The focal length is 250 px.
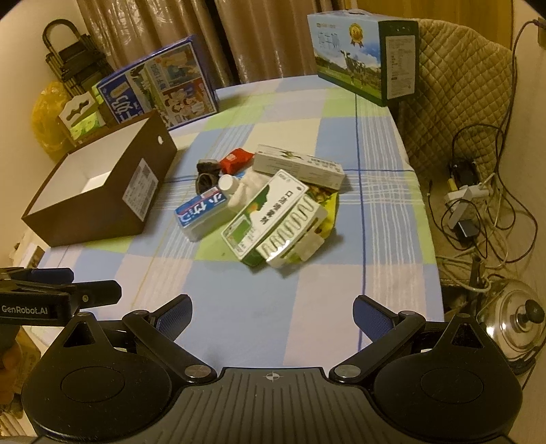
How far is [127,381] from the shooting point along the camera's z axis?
4.7cm

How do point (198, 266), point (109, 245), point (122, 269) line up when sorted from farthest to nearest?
point (109, 245) → point (122, 269) → point (198, 266)

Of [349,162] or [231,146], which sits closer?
[349,162]

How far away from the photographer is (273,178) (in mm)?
321

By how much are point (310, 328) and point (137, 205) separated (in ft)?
1.119

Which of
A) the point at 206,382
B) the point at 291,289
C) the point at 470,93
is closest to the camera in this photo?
the point at 206,382

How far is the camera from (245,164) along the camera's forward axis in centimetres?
44.7

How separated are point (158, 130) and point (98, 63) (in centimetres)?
195.2

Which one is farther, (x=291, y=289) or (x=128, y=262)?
(x=128, y=262)

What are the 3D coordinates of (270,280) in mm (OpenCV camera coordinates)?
(-2, 52, 301)

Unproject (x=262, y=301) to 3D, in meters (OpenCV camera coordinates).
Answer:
(-0.012, 0.074, 0.287)

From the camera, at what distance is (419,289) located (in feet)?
0.811

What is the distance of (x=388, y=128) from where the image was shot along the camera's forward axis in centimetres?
43.2

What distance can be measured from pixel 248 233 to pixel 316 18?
590 millimetres

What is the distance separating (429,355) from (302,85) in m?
0.728

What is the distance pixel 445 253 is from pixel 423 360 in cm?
67.9

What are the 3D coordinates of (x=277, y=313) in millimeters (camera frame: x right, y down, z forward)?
(6, 84, 274)

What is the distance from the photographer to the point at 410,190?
333 mm

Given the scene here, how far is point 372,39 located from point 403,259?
0.432 m

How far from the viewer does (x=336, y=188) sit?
1.155ft

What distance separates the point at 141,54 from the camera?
137.5 centimetres

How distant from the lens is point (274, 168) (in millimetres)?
349

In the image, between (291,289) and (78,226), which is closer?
(291,289)
